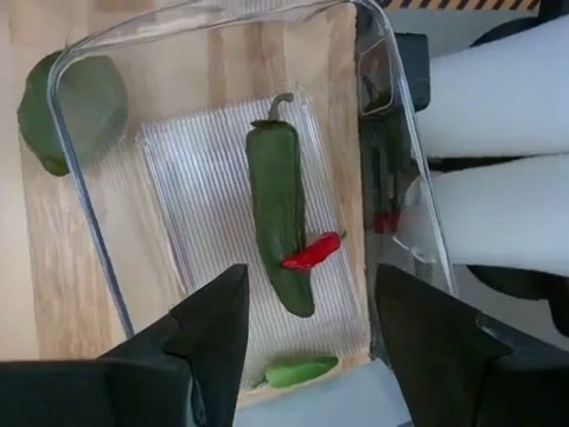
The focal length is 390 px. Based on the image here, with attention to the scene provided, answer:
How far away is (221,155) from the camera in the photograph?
269mm

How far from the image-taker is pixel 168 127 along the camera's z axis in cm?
26.2

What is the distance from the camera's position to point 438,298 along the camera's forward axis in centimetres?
8.3

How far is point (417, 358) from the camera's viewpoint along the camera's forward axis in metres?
0.081

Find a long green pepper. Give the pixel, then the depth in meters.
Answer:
(280, 214), 0.244 meters

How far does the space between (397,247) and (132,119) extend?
8.01 inches

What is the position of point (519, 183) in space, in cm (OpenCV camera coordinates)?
(32.3, -4.1, 52.9)

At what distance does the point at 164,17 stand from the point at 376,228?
21.1 cm

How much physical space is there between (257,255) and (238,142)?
81 mm

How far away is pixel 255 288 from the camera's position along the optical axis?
0.278 metres

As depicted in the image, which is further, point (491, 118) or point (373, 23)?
point (491, 118)

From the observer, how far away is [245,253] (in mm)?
276

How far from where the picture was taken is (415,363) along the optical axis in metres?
0.082

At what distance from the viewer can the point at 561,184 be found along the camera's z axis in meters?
0.517

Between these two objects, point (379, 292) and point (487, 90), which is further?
point (487, 90)

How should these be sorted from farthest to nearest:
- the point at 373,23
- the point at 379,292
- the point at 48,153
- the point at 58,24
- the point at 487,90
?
the point at 487,90 > the point at 58,24 > the point at 48,153 > the point at 373,23 > the point at 379,292

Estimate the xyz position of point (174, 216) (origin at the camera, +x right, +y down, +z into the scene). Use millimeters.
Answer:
(-76, 2, 266)

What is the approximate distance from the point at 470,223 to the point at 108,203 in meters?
0.481

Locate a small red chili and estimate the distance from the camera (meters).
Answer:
(312, 252), 0.251 meters
